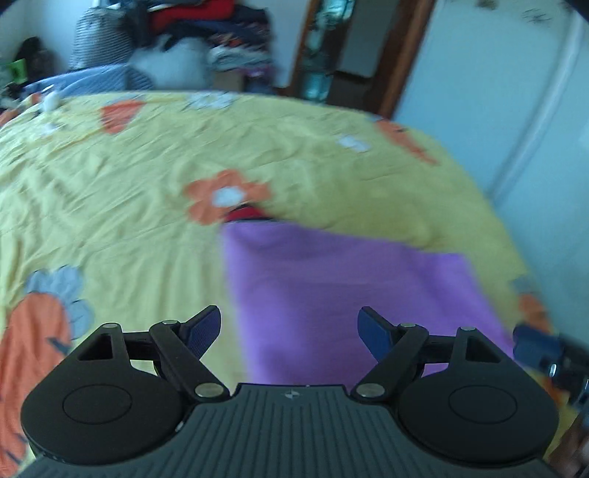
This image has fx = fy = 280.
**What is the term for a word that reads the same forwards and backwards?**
A palindrome

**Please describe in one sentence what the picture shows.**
A black two-fingered gripper is positioned over a purple cloth item lying on a yellow, flower-patterned bedspread, with a pile of folded fabrics and a doorway in the background.

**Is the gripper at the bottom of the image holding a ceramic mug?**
No, it is not.

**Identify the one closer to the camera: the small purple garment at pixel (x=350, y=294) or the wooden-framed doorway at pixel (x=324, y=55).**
The small purple garment

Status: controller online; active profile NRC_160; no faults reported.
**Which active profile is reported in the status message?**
NRC_160

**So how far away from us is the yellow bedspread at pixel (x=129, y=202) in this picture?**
0.262 m

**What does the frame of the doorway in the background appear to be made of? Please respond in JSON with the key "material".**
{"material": "wood"}

